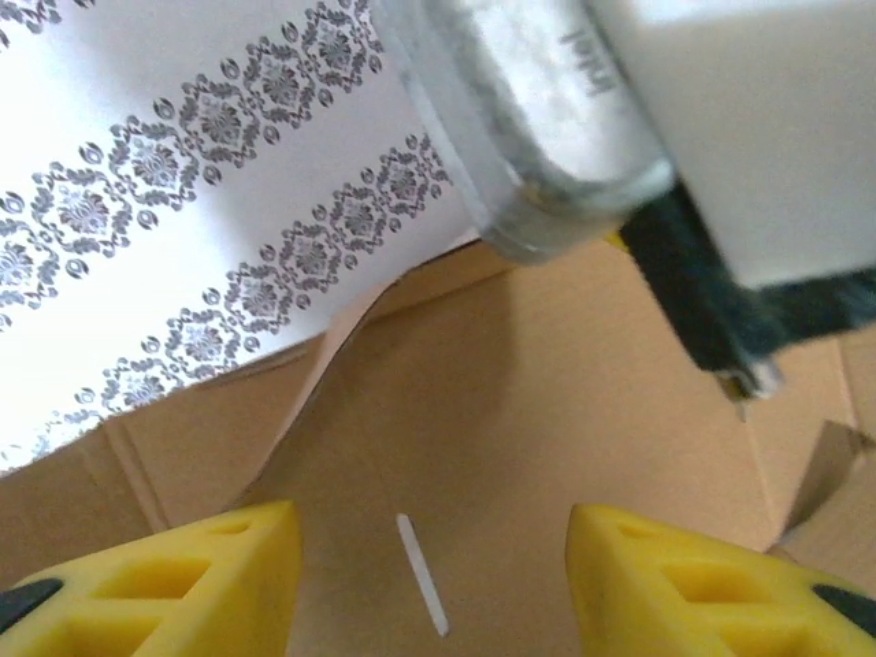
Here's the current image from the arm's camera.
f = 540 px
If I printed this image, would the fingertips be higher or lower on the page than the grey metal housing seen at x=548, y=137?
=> In the image, the fingertips appear lower than the grey metal housing seen at x=548, y=137.
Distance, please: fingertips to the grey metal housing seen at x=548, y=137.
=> 0.073 metres from the fingertips.
